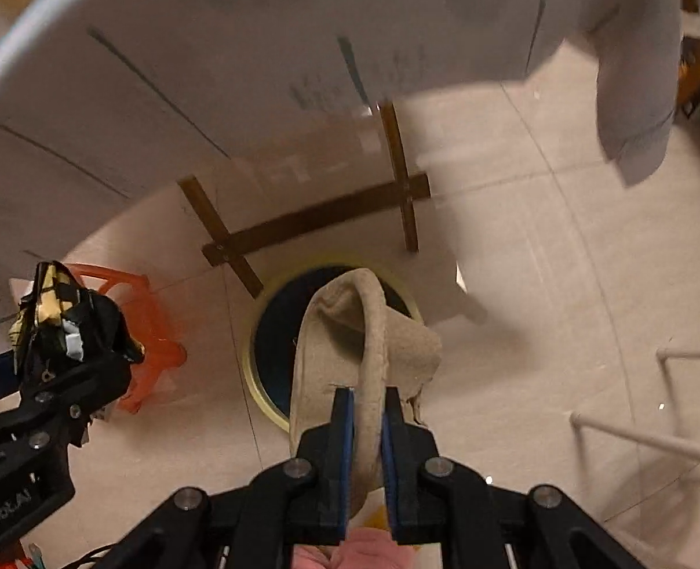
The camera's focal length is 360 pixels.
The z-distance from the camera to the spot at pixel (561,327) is 60.4 centimetres.
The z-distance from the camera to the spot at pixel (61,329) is 10.7 centimetres.
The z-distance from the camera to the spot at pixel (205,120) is 18.2 centimetres.
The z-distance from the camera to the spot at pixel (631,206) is 62.6 centimetres.
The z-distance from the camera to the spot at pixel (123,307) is 81.0 centimetres.
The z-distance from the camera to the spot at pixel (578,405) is 56.0 centimetres.
